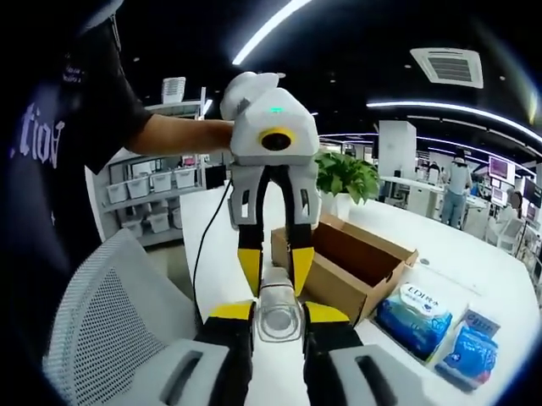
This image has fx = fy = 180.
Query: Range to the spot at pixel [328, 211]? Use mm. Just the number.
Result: 798
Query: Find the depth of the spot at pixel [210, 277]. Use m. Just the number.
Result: 0.407
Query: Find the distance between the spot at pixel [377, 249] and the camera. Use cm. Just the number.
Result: 35.5
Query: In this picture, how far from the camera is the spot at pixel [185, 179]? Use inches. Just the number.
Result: 79.4
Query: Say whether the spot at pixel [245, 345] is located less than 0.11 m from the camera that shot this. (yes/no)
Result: Yes
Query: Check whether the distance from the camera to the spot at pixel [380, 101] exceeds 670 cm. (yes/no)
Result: No
